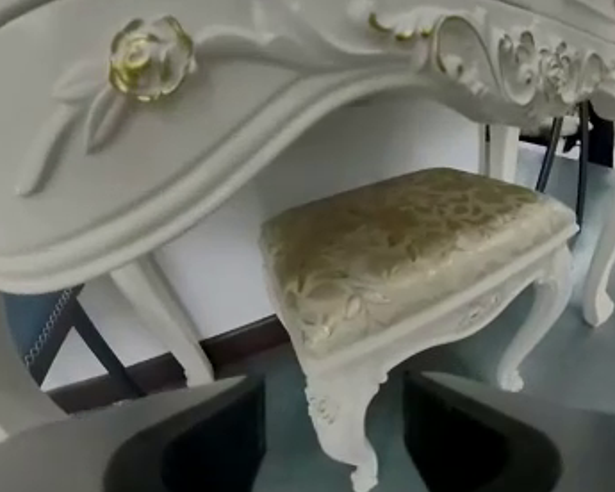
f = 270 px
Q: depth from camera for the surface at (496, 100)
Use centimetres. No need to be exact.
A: Approx. 14 centimetres
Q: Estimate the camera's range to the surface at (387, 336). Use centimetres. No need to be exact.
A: Approx. 18 centimetres
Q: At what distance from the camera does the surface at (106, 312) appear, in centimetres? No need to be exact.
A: Approx. 43 centimetres
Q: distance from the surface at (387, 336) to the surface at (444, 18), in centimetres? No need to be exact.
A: Approx. 19 centimetres
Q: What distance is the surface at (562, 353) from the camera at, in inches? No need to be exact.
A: Approx. 15 inches
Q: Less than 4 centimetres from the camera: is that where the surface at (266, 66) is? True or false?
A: False
